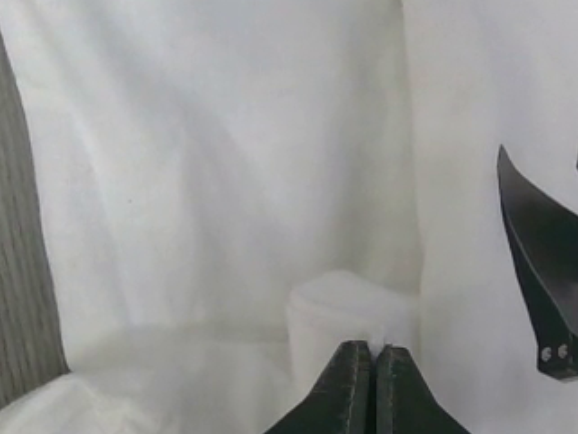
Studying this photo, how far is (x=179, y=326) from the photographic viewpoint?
176mm

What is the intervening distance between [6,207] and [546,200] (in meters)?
0.135

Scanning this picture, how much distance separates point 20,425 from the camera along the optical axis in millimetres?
160

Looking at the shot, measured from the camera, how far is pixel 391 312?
0.582 ft

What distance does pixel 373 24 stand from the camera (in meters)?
0.183

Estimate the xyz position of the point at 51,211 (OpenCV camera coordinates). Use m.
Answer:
(-0.055, -0.001, 0.175)

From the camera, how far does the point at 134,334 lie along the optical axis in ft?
0.571

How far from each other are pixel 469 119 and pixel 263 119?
52mm

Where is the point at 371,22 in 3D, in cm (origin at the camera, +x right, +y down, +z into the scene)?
(2.1, -4.9, 18.3)

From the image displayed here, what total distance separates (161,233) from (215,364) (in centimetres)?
3.4

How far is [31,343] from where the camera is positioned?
189mm

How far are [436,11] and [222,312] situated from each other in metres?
0.092

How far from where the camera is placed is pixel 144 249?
6.87 inches

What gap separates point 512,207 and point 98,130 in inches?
4.04

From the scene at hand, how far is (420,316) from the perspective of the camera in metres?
0.177

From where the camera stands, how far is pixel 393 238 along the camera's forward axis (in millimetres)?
194

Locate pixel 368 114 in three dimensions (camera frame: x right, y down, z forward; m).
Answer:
(0.021, -0.027, 0.188)

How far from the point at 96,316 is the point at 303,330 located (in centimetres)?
4.9
